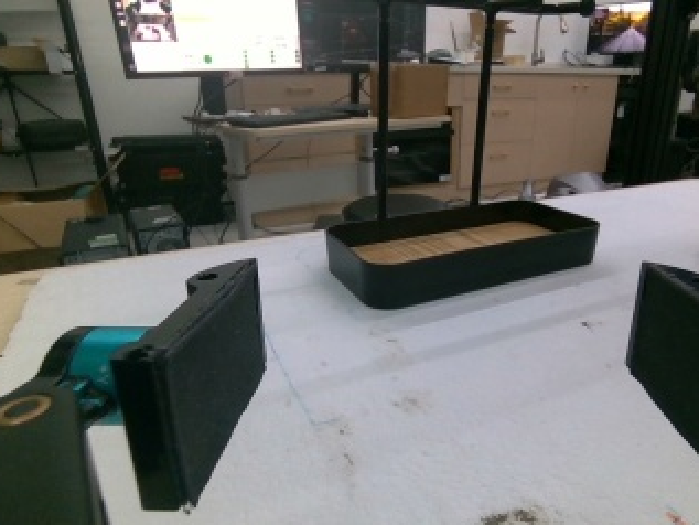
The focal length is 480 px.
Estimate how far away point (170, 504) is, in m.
0.070
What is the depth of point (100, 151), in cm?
240.4
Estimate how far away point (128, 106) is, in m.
2.591
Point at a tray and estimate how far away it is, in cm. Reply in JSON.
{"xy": [453, 256], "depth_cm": 30.7}
